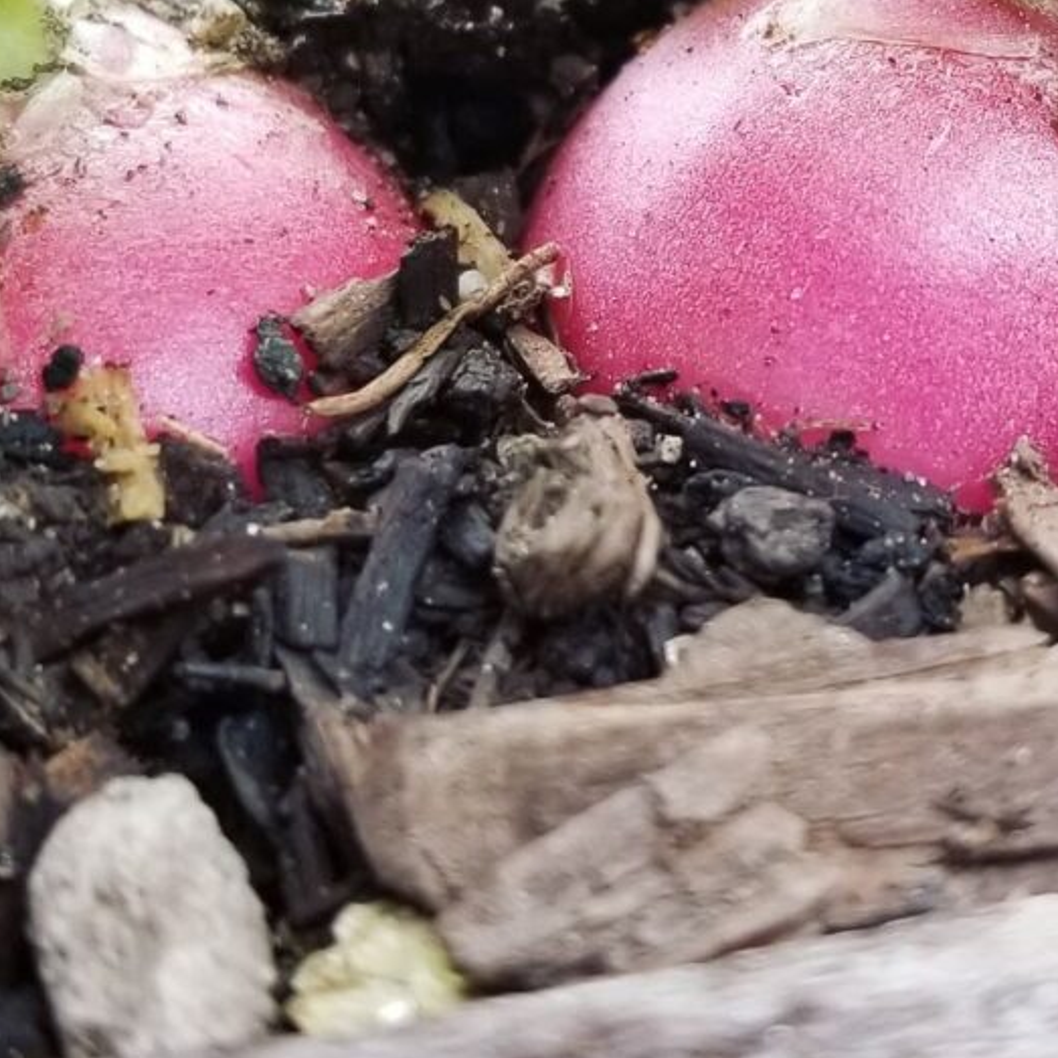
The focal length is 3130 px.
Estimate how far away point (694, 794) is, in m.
0.131
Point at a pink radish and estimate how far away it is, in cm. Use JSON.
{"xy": [895, 213], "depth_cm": 15.9}
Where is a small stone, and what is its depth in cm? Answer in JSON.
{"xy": [150, 927], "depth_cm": 12.8}
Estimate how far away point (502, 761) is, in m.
0.132
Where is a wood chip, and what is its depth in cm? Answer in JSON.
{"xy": [872, 763], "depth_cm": 13.3}
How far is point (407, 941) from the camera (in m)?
0.129
